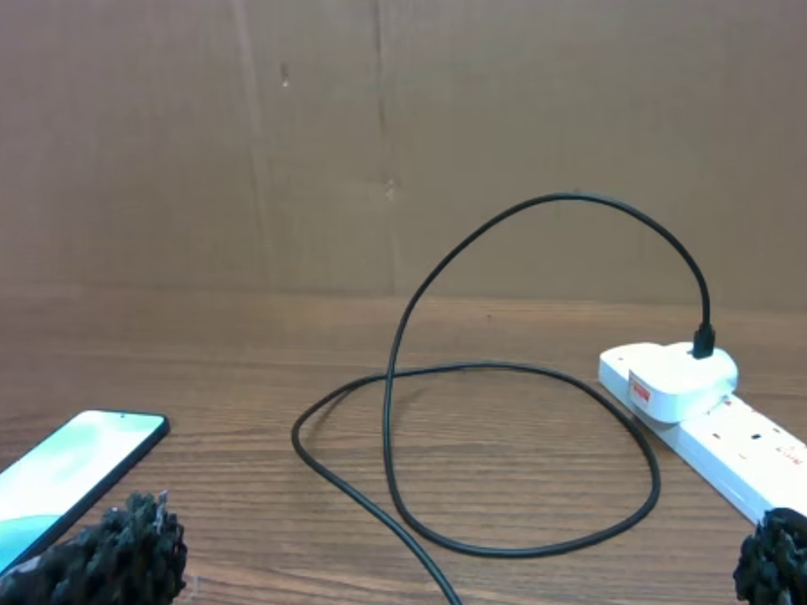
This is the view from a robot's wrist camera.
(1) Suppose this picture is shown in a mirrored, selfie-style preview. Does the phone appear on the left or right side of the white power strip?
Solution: Right.
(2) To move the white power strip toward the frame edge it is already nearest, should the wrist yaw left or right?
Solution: Left.
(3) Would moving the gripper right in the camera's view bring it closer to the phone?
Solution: No.
